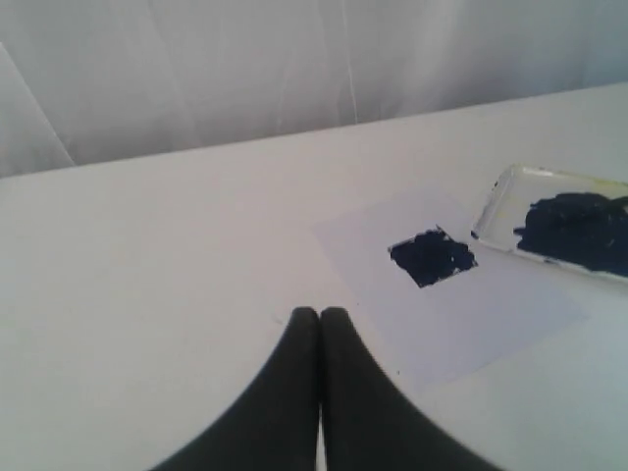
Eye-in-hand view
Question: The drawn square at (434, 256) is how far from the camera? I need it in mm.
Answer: 610 mm

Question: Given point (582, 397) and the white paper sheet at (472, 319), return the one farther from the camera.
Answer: The white paper sheet at (472, 319)

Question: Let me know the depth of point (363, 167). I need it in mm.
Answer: 798 mm

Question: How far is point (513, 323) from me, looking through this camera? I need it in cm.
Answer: 51.6 cm

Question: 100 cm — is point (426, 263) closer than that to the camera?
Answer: Yes

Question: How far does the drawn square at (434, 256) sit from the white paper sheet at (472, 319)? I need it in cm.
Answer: 10.5 cm

